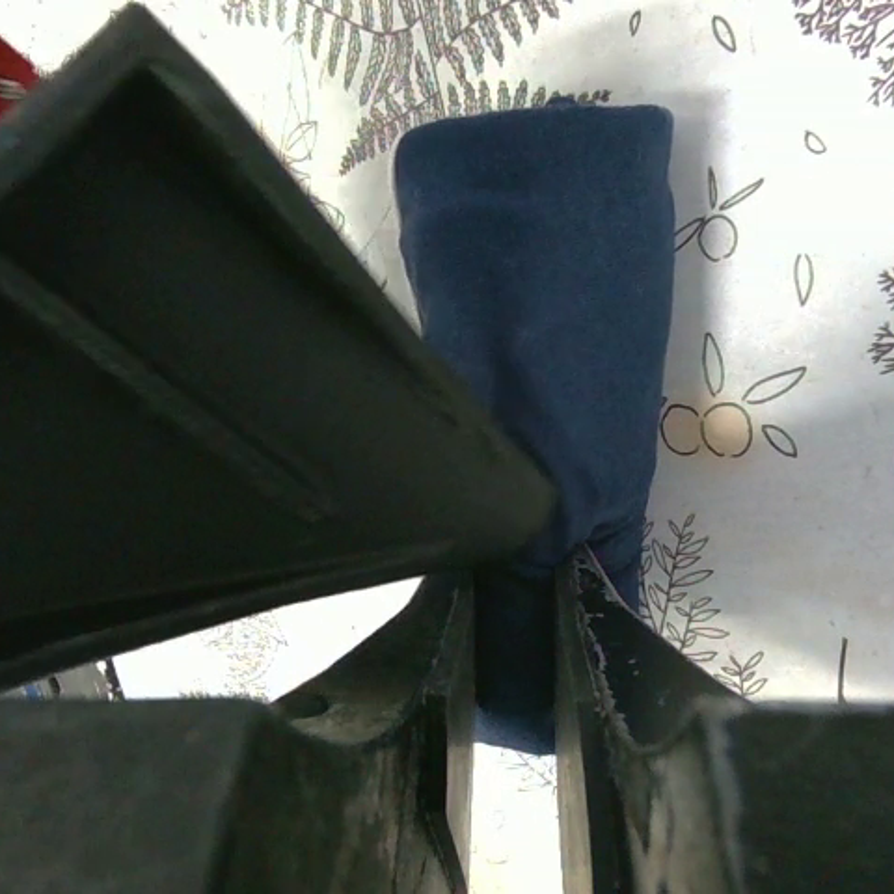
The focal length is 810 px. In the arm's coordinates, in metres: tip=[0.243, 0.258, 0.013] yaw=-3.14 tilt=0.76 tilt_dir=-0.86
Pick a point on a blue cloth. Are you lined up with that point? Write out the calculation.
Blue cloth: at (535, 203)
Going straight down, the gripper lands at: (557, 528)
Offset right in the image ≈ 0.010 m (measured parallel to the ground, though from here the point appears left of the landing spot)
Offset up in the image ≈ 0.063 m
Image right, in the arm's axes = (cos(yaw), sin(yaw)) = (cos(-3.14), sin(-3.14)) = (-1.000, -0.002)
Image up, in the arm's axes = (-sin(yaw), cos(yaw)) = (0.002, -1.000)
Move = offset right × image right + offset up × image up = 0.010 × (-1.000, -0.002) + 0.063 × (0.002, -1.000) = (-0.010, -0.063) m
Target = tip + move = (0.243, 0.258) + (-0.010, -0.063) = (0.233, 0.195) m
Distance to move = √((-0.010)² + (-0.063)²) = 0.064 m
Lined up (within 0.02 m)? 0.064 ≥ 0.02, so no
